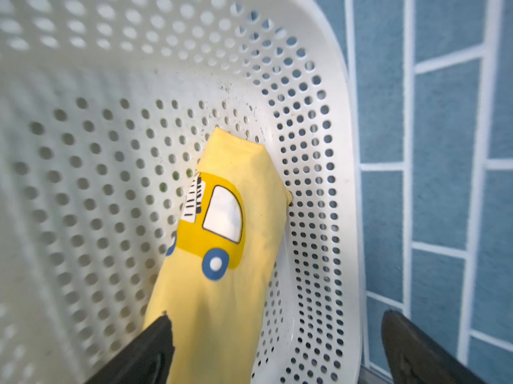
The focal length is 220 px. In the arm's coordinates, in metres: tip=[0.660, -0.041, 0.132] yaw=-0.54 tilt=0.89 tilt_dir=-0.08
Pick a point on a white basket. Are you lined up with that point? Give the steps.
White basket: at (345, 132)
Where the gripper would land if lowered vertically: (197, 273)
Gap right in the picture: about 0.112 m
Gap up in the picture: about 0.092 m
Picture right, in the arm's axes = (cos(yaw), sin(yaw)) = (cos(-0.54), sin(-0.54)) = (0.858, -0.514)
Picture up, in the arm's axes = (-sin(yaw), cos(yaw)) = (0.514, 0.858)
Move = gap right * picture right + gap up * picture up = 0.112 * (0.858, -0.514) + 0.092 * (0.514, 0.858) = (0.143, 0.021) m
Goal = tip + move = (0.660, -0.041) + (0.143, 0.021) = (0.803, -0.020) m
Length of the move = sqrt(0.143^2 + 0.021^2) = 0.145 m
Lined up (within 0.02 m)? 0.145 >= 0.02, so no
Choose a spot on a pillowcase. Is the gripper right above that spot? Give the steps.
Pillowcase: at (222, 249)
Where the gripper would land if lowered vertically: (197, 273)
Gap right in the picture: about 0.018 m
Gap up in the picture: about 0.011 m
Picture right, in the arm's axes = (cos(yaw), sin(yaw)) = (cos(-0.54), sin(-0.54)) = (0.858, -0.514)
Picture up, in the arm's axes = (-sin(yaw), cos(yaw)) = (0.514, 0.858)
Move = gap right * picture right + gap up * picture up = 0.018 * (0.858, -0.514) + 0.011 * (0.514, 0.858) = (0.021, 0.000) m
Goal = tip + move = (0.660, -0.041) + (0.021, 0.000) = (0.681, -0.041) m
Length of the move = sqrt(0.021^2 + 0.000^2) = 0.021 m
Lined up (within 0.02 m)? 0.021 >= 0.02, so no
